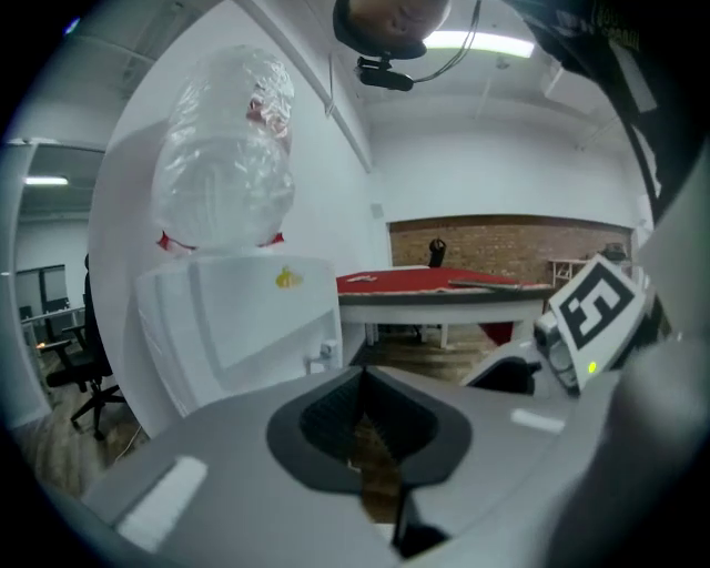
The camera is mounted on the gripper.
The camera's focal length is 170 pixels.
distance camera the point at (348, 332)
roughly 1.14 metres
Out of the point at (272, 140) and the point at (300, 199), which one is the farther away?
the point at (300, 199)
Say the depth of the point at (494, 215).
roughly 1.77 metres
Please tell me the depth of the point at (432, 213) as seen from the camera.
roughly 1.94 metres
Report the point-to-point distance between the point at (494, 215) and the point at (348, 332).
roughly 2.33 metres
What is the Euclidean distance between the point at (272, 140) and the point at (432, 213)?
roughly 2.14 metres
